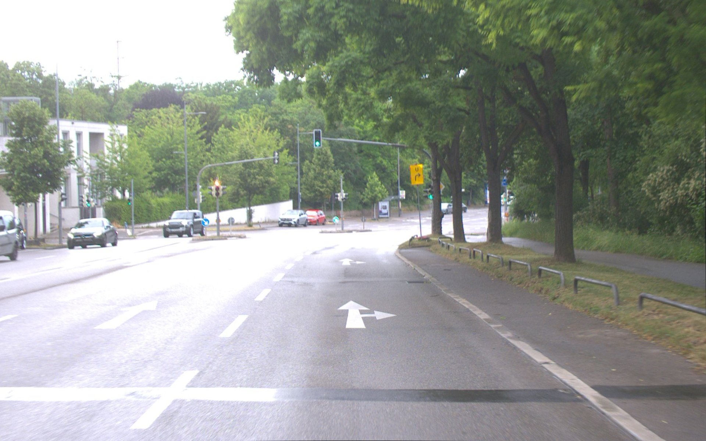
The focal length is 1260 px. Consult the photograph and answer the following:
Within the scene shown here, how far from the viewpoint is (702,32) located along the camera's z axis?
15370mm

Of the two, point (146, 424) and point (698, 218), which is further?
point (698, 218)

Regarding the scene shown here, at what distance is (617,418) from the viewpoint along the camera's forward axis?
9.49 meters

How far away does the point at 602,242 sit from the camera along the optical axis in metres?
44.1

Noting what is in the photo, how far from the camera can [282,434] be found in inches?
352

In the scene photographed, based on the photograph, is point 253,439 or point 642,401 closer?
point 253,439

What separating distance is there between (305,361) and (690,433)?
5.31 metres

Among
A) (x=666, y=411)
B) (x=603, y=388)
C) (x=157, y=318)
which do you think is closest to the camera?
(x=666, y=411)

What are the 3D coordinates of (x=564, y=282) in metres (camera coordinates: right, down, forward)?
(3.95, 1.21, 23.19)

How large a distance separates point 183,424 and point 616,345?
649 cm

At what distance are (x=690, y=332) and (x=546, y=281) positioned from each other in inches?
415

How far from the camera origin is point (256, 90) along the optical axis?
3001 centimetres

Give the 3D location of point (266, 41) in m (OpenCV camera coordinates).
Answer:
(-1.53, -3.13, 22.79)

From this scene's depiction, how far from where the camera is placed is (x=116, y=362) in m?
13.1

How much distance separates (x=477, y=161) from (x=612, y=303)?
1474 inches

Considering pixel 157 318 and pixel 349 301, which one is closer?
pixel 157 318

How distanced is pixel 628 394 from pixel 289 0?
13.1 m

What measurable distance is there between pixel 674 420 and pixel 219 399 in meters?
3.68

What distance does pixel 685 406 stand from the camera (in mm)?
9912

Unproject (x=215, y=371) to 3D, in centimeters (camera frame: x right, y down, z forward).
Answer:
(-132, 152, 1234)

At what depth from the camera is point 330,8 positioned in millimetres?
21234

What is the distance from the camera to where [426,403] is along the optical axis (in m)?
10.3

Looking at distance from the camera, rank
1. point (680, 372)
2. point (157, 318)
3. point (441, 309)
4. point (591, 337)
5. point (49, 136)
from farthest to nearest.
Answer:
point (49, 136)
point (441, 309)
point (157, 318)
point (591, 337)
point (680, 372)
